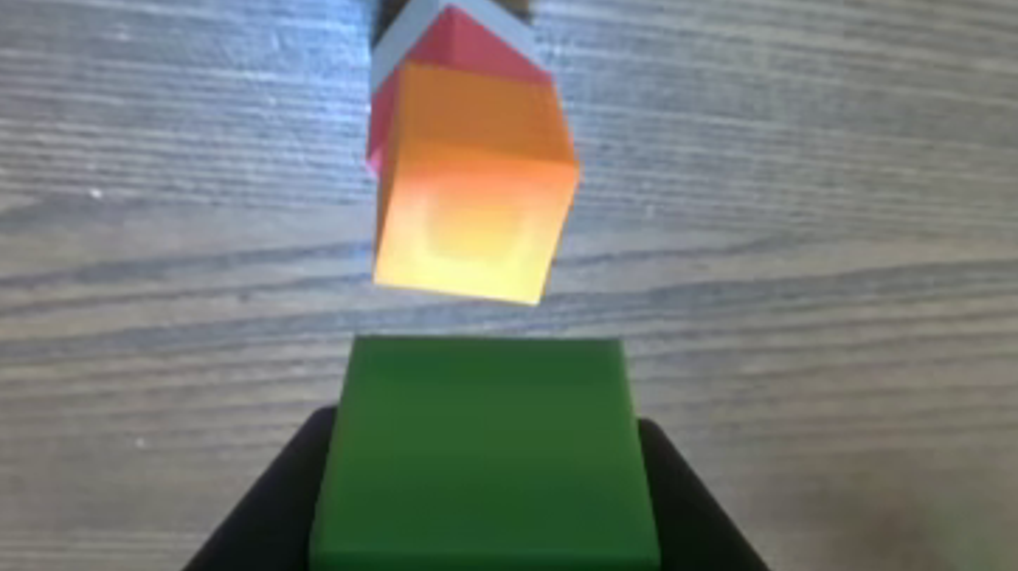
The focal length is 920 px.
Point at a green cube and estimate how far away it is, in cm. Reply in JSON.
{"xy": [487, 538], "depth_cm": 7.0}
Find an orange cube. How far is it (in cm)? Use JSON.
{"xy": [479, 161], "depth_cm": 13.3}
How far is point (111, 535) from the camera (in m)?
0.279
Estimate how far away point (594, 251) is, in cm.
23.7
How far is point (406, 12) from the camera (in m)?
0.196
